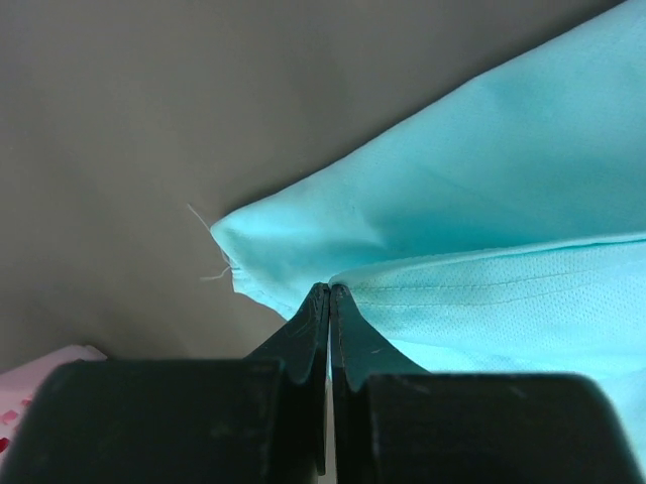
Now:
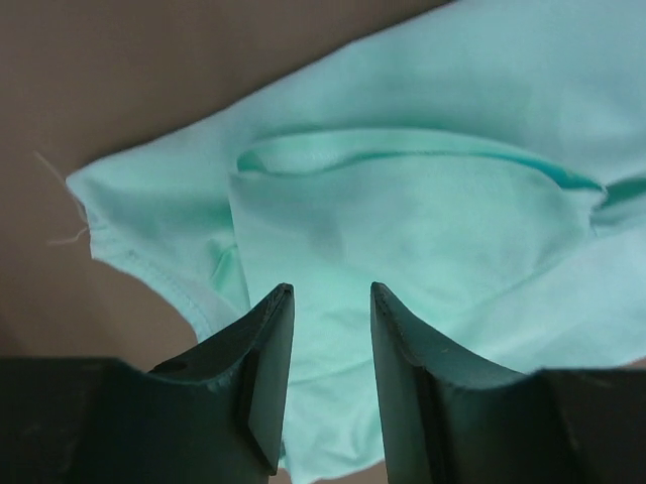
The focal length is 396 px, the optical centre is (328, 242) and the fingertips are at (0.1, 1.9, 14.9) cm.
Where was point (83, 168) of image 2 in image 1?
[223, 219]
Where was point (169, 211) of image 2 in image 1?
[294, 254]
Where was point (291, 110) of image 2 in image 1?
[408, 157]
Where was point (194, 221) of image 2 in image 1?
[316, 264]
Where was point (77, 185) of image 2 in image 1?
[218, 233]
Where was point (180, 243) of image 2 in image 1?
[302, 285]
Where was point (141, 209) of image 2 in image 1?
[271, 253]
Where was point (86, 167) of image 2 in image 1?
[225, 218]
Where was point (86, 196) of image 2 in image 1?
[225, 243]
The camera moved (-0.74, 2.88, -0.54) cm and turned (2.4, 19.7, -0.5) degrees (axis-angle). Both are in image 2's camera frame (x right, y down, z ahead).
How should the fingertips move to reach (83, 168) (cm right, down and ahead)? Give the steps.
Match in image 1: (223, 219)
Lens distortion: small
Without the rotation = (223, 219) rotated by (-2.4, -19.7, 0.5) degrees = (56, 232)
Parallax in y = 232 - 168 = 64 px
Pixels from centre = 232 - 242 = -10 px
Depth = (focal length * move down - pixels from centre * move ahead) / parallax = (396 * 2.88 - (-10) * (-0.54)) / 64 = (1140.48 - 5.4) / 64 = 1135.08 / 64 = 17.7 cm
Right of the camera = (x - centre x) * depth / focal length = (83 - 328) * 17.7 / 396 = -11.0 cm
Down from the camera = (y - centre y) * depth / focal length = (168 - 242) * 17.7 / 396 = -3.3 cm
Offset = (right, down, depth) - fingertips = (-11.0, -3.3, 17.7) - (0.1, 1.9, 14.9) = (-11.1, -5.2, 2.8) cm
Between the fingers? no
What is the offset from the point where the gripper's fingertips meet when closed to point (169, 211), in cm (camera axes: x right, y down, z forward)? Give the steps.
Match in image 1: (294, 254)
Lens distortion: small
Without the rotation = (294, 254) rotated by (-2.4, -19.7, 0.5) degrees = (146, 272)
Parallax in y = 272 - 211 = 61 px
Pixels from centre = 272 - 242 = 30 px
Depth = (focal length * move down - pixels from centre * move ahead) / parallax = (396 * 2.88 - 30 * (-0.54)) / 61 = (1140.48 - (-16.2)) / 61 = 1156.68 / 61 = 19.0 cm
Right of the camera = (x - centre x) * depth / focal length = (169 - 328) * 19.0 / 396 = -7.6 cm
Down from the camera = (y - centre y) * depth / focal length = (211 - 242) * 19.0 / 396 = -1.5 cm
Offset = (right, down, depth) - fingertips = (-7.6, -1.5, 19.0) - (0.1, 1.9, 14.9) = (-7.7, -3.4, 4.1) cm
Between the fingers? no
